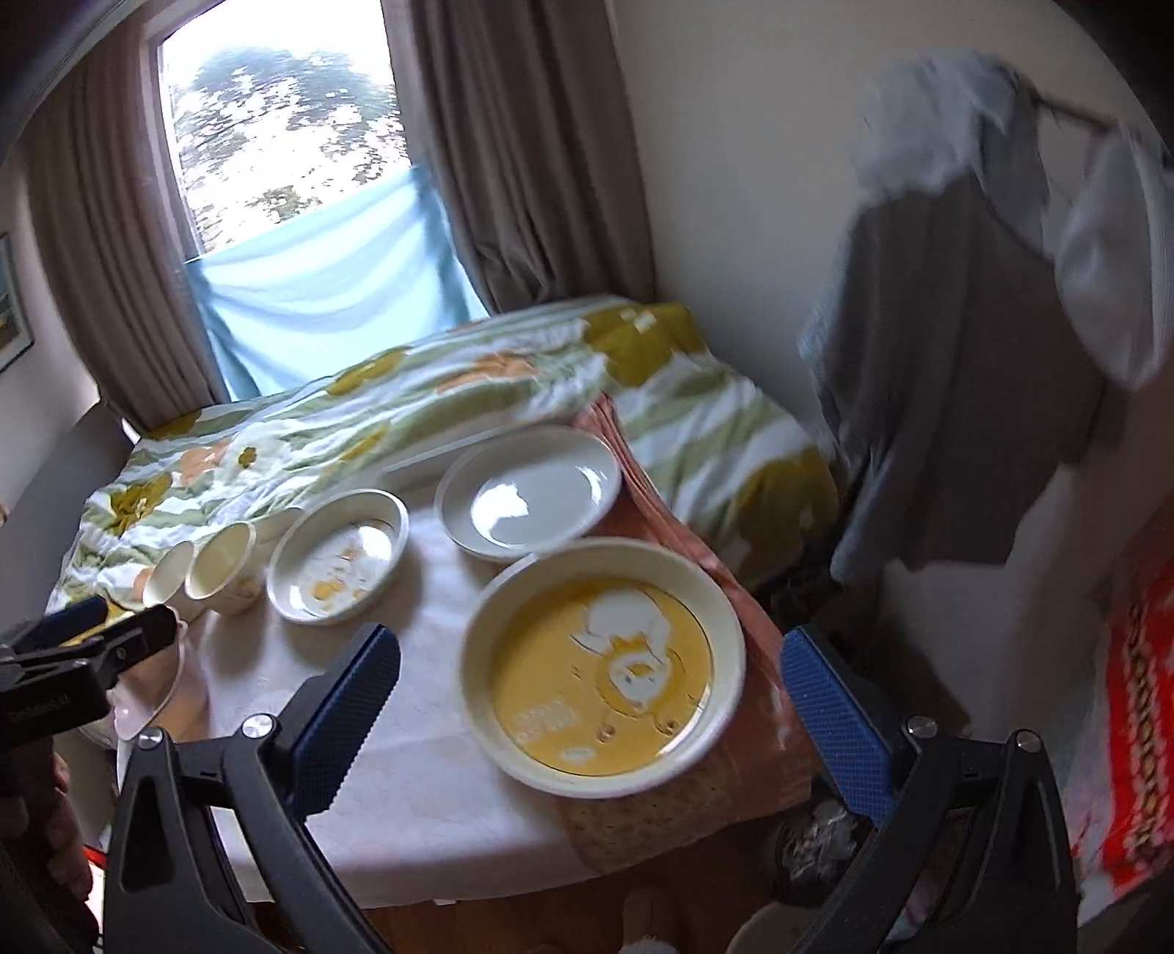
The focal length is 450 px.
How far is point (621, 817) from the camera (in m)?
0.23
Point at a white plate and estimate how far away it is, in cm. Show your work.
Pixel: (529, 492)
Edge pixels: (440, 518), (619, 464)
Size in the image = √((619 - 440)² + (518 - 464)²) = 187 px
Actual size ≈ 18.4 cm
Distance from the camera = focal length · actual size / size in the image = 450 · 18.4 / 187 = 44.3 cm
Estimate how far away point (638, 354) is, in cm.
86.6
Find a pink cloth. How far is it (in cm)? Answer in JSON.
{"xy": [661, 800], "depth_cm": 23.6}
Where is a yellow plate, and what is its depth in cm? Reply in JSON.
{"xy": [602, 676], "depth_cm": 30.5}
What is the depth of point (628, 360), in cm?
87.6
